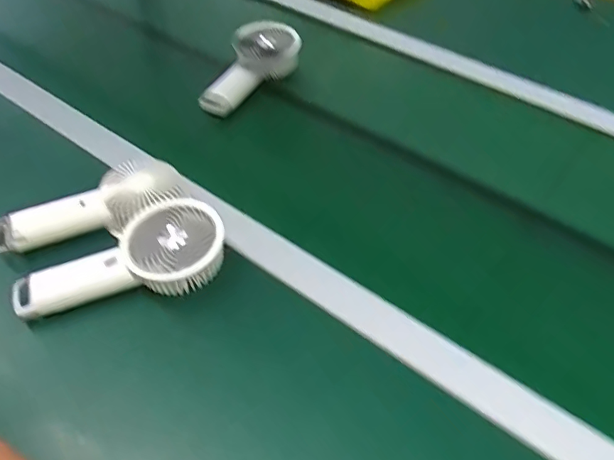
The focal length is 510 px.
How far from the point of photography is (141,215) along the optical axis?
1.518 feet

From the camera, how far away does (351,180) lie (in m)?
0.736

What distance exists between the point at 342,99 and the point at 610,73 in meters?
0.507

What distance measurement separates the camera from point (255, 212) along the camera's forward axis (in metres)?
0.643

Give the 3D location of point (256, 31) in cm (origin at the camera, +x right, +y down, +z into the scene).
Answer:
(-6.9, -27.4, 70.1)

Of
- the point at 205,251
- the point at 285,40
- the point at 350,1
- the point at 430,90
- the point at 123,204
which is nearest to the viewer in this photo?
the point at 205,251

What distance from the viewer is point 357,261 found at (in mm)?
773

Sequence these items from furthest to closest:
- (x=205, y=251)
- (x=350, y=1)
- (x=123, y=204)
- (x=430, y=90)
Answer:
(x=350, y=1) > (x=430, y=90) > (x=123, y=204) > (x=205, y=251)

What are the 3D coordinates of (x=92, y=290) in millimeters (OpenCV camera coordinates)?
(-181, 51, 429)

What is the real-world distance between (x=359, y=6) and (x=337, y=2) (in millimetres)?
42

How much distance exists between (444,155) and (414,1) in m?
0.296

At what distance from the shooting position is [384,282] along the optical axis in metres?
0.819

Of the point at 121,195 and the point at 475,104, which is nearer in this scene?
the point at 121,195

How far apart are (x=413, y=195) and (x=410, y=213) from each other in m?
0.029

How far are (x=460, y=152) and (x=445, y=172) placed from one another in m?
0.045

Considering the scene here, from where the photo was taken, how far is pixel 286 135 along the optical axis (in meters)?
0.690

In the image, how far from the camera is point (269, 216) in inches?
25.90

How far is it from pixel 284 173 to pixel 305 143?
0.189ft

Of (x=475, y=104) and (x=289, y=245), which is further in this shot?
(x=475, y=104)

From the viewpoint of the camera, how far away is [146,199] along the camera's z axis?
1.606 ft

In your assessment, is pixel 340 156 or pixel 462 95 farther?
pixel 462 95

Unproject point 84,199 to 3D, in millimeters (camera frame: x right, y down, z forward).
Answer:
(-207, -29, 475)

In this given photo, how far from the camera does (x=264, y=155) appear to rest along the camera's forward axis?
672mm
